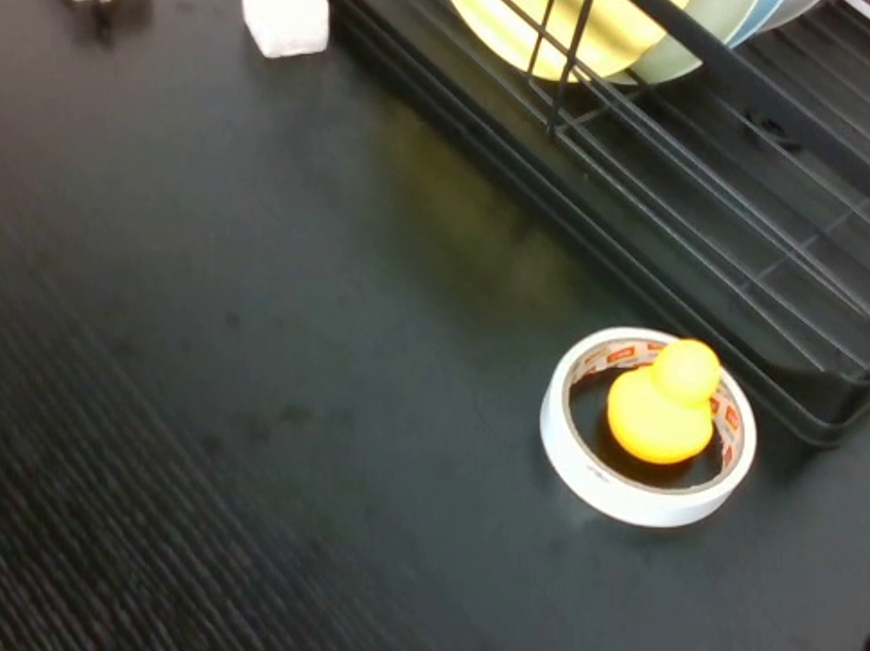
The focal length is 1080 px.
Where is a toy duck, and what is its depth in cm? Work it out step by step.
Location: (659, 411)
Endpoints: (653, 463), (670, 342)
Span in the image = √((670 - 653)² + (463 - 342)²) = 122 px
Physical span ≈ 5.2 cm
Depth = focal length × physical span / span in the image = 1080 × 5.2 / 122 = 46.0 cm
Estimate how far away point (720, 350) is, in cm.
51.0
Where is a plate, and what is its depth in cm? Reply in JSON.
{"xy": [619, 34], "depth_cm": 54.5}
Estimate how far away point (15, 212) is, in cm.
46.6
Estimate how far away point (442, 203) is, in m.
0.53
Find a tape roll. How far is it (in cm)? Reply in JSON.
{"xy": [639, 503], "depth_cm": 44.2}
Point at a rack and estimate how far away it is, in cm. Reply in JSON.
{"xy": [809, 201], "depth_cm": 57.6}
